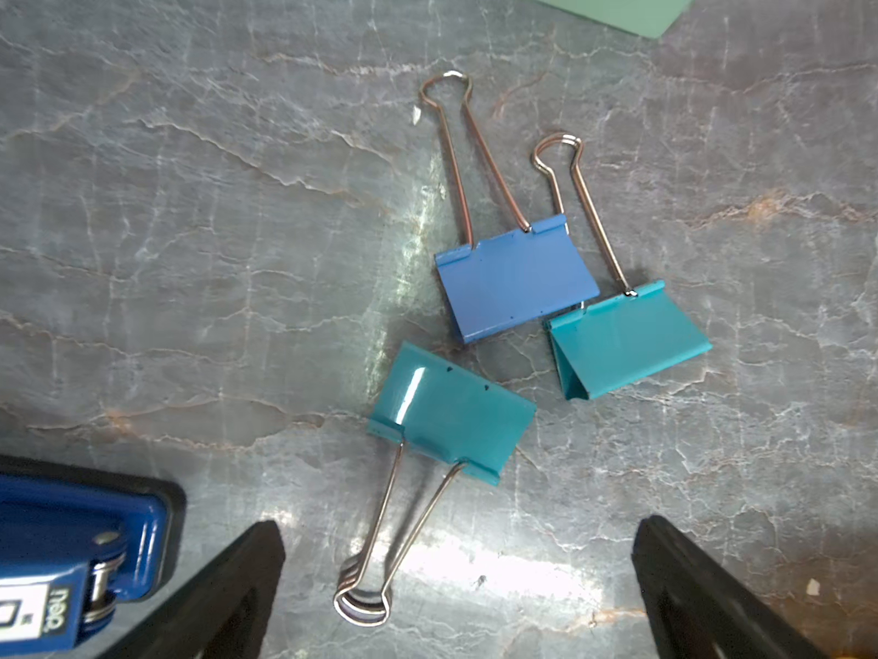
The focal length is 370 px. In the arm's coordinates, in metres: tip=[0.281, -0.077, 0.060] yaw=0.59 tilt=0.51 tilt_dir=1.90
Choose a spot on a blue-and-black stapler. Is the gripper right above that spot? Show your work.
Blue-and-black stapler: pixel (39, 542)
Spot straight below the gripper: (444, 478)
Offset right in the image ≈ -0.115 m
Offset up in the image ≈ -0.005 m
Image right, in the arm's axes = (cos(yaw), sin(yaw)) = (cos(0.59), sin(0.59)) = (0.831, 0.556)
Image up, in the arm's axes = (-sin(yaw), cos(yaw)) = (-0.556, 0.831)
Move = offset right × image right + offset up × image up = -0.115 × (0.831, 0.556) + (-0.005) × (-0.556, 0.831) = (-0.093, -0.068) m
Target = tip + move = (0.281, -0.077) + (-0.093, -0.068) = (0.188, -0.145) m
Distance to move = √((-0.093)² + (-0.068)²) = 0.115 m
Lined up (within 0.02 m)? 0.115 ≥ 0.02, so no
